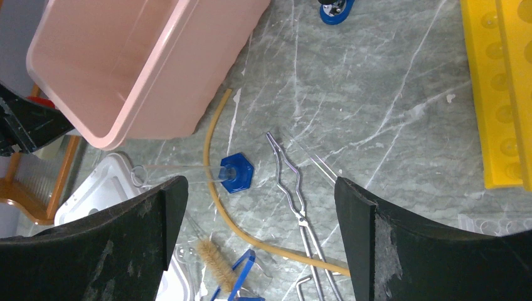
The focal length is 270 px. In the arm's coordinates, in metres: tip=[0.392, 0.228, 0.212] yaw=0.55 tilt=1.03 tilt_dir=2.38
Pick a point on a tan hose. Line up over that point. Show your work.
Tan hose: at (318, 263)
Where the gripper would land: (331, 180)
Gap right in the image ≈ -0.017 m
Gap up in the image ≈ -0.100 m
Image right, in the arm's axes = (cos(yaw), sin(yaw)) = (cos(0.55), sin(0.55)) = (0.853, 0.523)
Image up, in the arm's axes = (-sin(yaw), cos(yaw)) = (-0.523, 0.853)
Move = gap right · image right + gap up · image up = -0.017 · (0.853, 0.523) + (-0.100) · (-0.523, 0.853) = (0.038, -0.094) m
Goal = tip + move = (0.392, 0.228) + (0.038, -0.094) = (0.430, 0.134) m
Distance to move = √(0.038² + (-0.094)²) = 0.101 m
Already lined up (within 0.02 m)? 0.101 ≥ 0.02, so no
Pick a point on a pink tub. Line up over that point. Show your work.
Pink tub: at (132, 59)
Where the gripper would land: (331, 180)
Gap right in the image ≈ -0.318 m
Gap up in the image ≈ 0.197 m
Image right, in the arm's axes = (cos(yaw), sin(yaw)) = (cos(0.55), sin(0.55)) = (0.853, 0.523)
Image up, in the arm's axes = (-sin(yaw), cos(yaw)) = (-0.523, 0.853)
Move = gap right · image right + gap up · image up = -0.318 · (0.853, 0.523) + 0.197 · (-0.523, 0.853) = (-0.374, 0.002) m
Goal = tip + move = (0.392, 0.228) + (-0.374, 0.002) = (0.018, 0.230) m
Distance to move = √((-0.374)² + 0.002²) = 0.374 m
Already lined up (within 0.02 m)? 0.374 ≥ 0.02, so no
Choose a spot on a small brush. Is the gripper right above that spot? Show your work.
Small brush: at (218, 266)
Where the gripper would land: (331, 180)
Gap right in the image ≈ -0.152 m
Gap up in the image ≈ -0.118 m
Image right, in the arm's axes = (cos(yaw), sin(yaw)) = (cos(0.55), sin(0.55)) = (0.853, 0.523)
Image up, in the arm's axes = (-sin(yaw), cos(yaw)) = (-0.523, 0.853)
Move = gap right · image right + gap up · image up = -0.152 · (0.853, 0.523) + (-0.118) · (-0.523, 0.853) = (-0.068, -0.180) m
Goal = tip + move = (0.392, 0.228) + (-0.068, -0.180) = (0.324, 0.048) m
Distance to move = √((-0.068)² + (-0.180)²) = 0.192 m
Lined up (within 0.02 m)? 0.192 ≥ 0.02, so no
